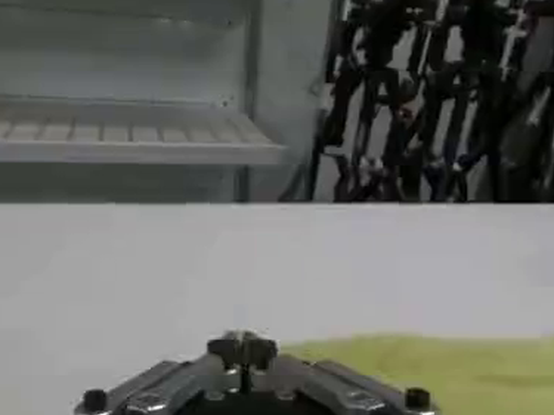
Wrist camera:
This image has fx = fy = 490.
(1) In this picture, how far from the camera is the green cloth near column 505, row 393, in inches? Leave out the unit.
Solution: 11.7
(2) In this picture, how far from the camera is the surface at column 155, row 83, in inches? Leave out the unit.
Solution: 47.9
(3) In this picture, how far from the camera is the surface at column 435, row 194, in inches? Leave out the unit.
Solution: 49.7
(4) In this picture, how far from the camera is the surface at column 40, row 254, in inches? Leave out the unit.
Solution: 14.4
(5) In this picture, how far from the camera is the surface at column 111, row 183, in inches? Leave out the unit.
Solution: 48.9
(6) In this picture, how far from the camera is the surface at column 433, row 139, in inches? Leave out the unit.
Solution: 49.5
